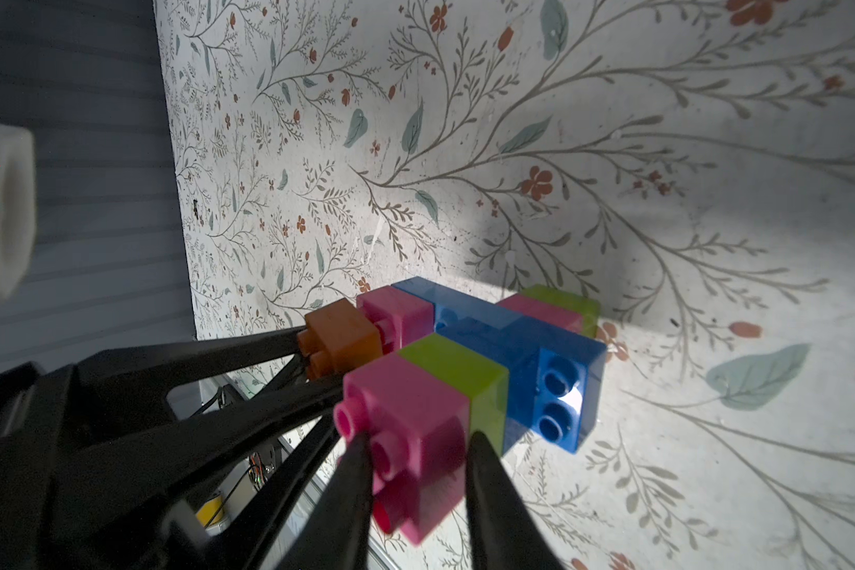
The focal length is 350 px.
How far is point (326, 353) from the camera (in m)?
0.129
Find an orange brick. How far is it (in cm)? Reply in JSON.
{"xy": [340, 338], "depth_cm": 13.1}
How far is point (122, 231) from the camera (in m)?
0.621
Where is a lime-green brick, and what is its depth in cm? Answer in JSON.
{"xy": [570, 301], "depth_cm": 16.0}
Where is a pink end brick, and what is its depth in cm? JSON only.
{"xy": [521, 303], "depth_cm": 15.5}
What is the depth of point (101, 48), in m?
0.563
